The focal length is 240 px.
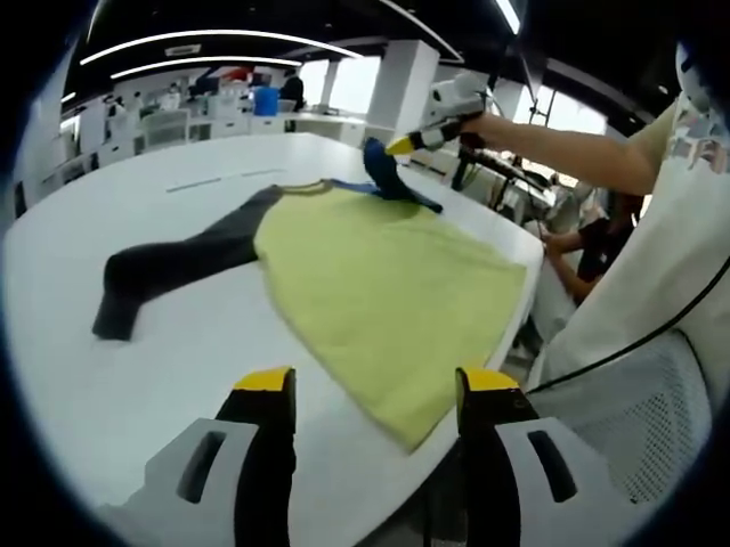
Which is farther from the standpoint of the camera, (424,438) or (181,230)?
(181,230)

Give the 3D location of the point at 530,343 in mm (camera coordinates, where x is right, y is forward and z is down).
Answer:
(663, 844, 302)

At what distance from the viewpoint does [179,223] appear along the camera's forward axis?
0.860 ft

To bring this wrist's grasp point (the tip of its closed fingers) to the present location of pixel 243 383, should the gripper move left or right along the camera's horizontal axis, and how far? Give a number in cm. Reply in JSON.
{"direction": "left", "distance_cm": 5.5}

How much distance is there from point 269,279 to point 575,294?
0.969 meters

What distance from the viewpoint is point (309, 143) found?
825 mm

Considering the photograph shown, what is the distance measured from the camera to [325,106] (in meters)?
3.850

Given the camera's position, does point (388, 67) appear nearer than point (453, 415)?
No

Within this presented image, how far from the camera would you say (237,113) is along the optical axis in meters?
1.628

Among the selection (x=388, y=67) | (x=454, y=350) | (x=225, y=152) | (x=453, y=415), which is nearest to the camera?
(x=453, y=415)

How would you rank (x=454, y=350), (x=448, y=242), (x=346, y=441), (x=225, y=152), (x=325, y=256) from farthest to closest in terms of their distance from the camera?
1. (x=225, y=152)
2. (x=448, y=242)
3. (x=325, y=256)
4. (x=454, y=350)
5. (x=346, y=441)

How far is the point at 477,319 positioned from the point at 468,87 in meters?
0.324

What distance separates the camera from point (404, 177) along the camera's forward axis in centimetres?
66.7

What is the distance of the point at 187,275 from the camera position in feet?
0.636

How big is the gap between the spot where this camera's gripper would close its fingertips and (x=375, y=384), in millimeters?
53

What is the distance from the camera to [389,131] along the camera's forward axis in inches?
139.84

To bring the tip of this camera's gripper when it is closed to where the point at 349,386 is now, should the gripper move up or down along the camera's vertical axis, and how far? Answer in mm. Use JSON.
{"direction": "down", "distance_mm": 32}

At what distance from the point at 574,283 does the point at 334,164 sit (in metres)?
0.929

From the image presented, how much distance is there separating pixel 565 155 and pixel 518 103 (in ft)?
14.497

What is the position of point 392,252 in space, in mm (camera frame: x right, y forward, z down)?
(24, 315, -26)

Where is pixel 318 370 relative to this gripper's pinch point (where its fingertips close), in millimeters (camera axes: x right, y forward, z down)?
(-39, 42, 23)

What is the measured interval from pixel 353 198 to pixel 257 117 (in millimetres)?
2231

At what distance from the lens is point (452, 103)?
285mm

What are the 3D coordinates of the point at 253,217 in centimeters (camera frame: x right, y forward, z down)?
(-16.9, 30.3, -7.7)

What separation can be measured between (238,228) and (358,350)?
216mm

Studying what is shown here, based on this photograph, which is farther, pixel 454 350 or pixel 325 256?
pixel 325 256

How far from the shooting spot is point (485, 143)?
1.038 ft
